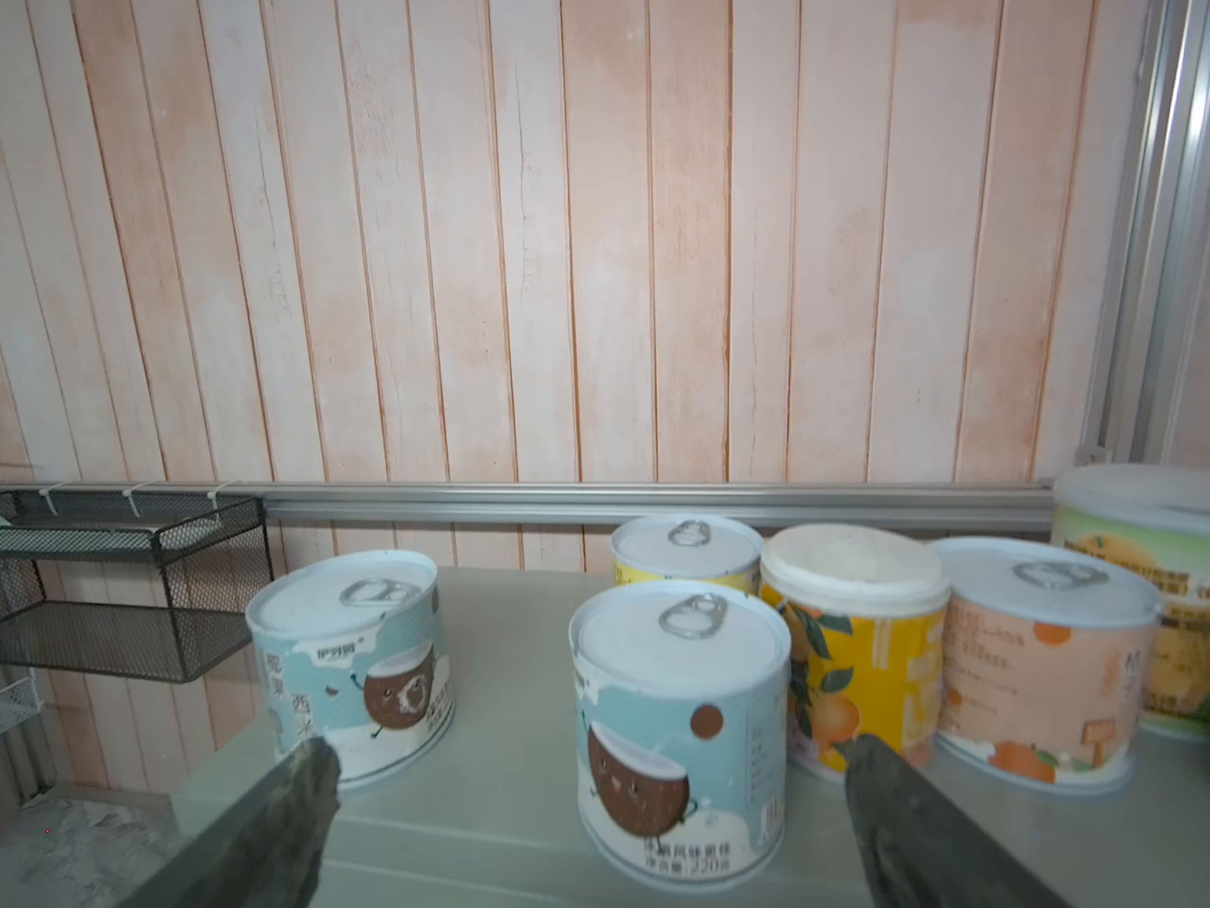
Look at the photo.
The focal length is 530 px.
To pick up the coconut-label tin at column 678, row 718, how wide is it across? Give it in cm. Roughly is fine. 7 centimetres.
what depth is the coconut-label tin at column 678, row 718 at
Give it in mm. 151 millimetres.
